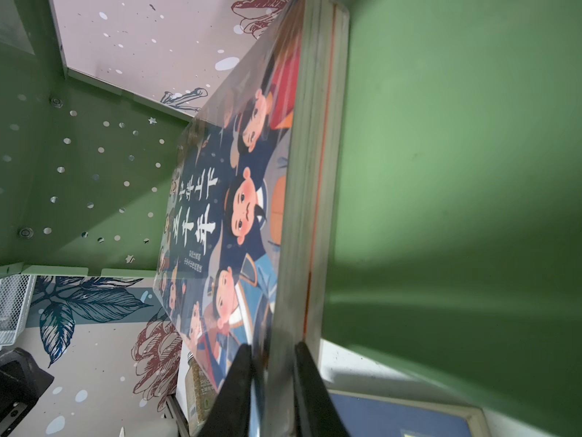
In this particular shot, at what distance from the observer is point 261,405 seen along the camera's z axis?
8.2cm

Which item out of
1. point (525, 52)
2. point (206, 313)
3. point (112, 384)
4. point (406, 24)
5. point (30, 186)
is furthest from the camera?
point (112, 384)

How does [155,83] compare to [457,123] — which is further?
[155,83]

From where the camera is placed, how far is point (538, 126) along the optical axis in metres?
0.057

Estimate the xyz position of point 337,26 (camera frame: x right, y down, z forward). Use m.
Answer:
(0.019, -0.076, 0.105)

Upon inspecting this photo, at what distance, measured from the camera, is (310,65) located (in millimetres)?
96

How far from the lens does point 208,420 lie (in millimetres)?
60

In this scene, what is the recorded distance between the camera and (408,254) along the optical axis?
3.15 inches

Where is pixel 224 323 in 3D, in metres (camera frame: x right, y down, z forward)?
(-0.032, 0.047, 0.116)

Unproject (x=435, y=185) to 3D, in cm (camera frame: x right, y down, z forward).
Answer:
(4.0, -0.9, 7.2)

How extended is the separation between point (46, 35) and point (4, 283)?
528 mm

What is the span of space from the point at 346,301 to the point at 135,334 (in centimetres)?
72.3

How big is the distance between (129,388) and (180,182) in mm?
639

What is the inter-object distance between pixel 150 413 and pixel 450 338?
0.828 m

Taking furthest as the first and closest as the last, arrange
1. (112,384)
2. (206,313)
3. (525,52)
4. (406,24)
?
(112,384) > (206,313) > (406,24) > (525,52)

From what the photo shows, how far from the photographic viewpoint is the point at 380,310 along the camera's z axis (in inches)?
3.42

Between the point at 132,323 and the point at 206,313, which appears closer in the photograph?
the point at 206,313

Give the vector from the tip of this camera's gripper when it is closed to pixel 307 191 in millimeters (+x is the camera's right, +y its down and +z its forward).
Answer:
(14, -59, 1)

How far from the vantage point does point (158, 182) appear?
0.970 feet

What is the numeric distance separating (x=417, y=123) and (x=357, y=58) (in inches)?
1.85

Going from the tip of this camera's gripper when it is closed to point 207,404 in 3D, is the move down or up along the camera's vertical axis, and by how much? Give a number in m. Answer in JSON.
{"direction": "down", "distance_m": 0.225}

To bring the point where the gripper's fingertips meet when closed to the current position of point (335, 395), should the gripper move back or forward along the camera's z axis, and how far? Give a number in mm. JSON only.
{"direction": "forward", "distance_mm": 125}

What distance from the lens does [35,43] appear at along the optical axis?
0.198 meters

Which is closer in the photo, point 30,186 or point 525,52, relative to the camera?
point 525,52

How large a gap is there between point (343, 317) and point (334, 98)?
0.271 feet

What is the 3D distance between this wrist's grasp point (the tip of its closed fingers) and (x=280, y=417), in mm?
18

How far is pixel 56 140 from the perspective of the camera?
0.237 m
